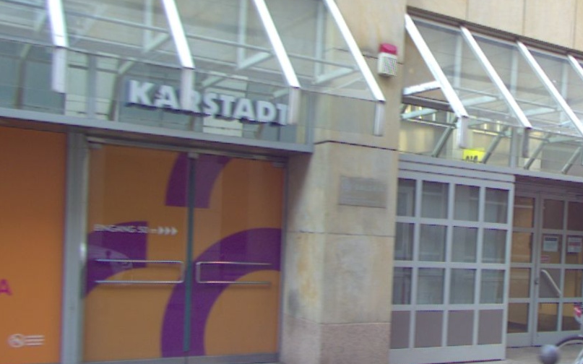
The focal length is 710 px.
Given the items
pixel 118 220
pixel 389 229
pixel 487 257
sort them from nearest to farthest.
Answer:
pixel 118 220 < pixel 389 229 < pixel 487 257

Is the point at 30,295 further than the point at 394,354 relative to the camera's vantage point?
No

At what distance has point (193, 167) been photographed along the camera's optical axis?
7.85 meters

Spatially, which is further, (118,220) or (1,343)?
(118,220)

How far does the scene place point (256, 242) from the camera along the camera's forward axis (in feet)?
26.7

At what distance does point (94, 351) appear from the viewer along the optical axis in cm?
736

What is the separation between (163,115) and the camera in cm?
692

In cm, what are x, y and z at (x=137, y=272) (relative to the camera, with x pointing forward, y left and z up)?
(758, 155, -91)

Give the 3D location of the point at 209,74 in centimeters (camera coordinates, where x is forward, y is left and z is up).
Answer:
(585, 62, 79)

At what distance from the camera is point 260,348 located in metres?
8.12

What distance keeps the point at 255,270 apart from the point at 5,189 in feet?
8.42

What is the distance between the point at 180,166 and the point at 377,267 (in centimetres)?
231

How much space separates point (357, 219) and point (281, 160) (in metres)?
1.28

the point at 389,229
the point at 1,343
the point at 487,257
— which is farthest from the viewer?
the point at 487,257

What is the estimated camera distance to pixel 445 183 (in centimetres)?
837

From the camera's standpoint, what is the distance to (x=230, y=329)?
313 inches

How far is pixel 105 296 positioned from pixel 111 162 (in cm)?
128

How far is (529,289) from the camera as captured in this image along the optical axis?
9913mm

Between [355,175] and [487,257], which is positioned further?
[487,257]

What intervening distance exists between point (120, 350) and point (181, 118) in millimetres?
2357

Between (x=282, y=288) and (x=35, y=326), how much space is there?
248cm

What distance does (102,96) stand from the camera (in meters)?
6.84

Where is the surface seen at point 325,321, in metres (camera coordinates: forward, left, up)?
(7.24, -0.35, -1.38)
